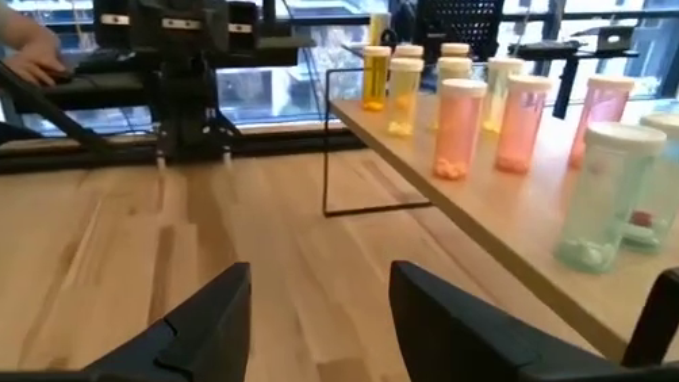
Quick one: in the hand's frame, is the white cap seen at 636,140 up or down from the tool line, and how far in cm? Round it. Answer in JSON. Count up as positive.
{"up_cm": 2}

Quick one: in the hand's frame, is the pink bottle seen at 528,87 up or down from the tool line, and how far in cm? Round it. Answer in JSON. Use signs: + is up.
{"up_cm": 3}

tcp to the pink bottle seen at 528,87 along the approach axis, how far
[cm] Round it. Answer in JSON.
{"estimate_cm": 19}

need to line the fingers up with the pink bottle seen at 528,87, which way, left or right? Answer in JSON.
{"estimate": "right"}

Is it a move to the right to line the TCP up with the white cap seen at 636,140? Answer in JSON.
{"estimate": true}

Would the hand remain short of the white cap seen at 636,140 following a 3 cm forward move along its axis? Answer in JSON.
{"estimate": true}

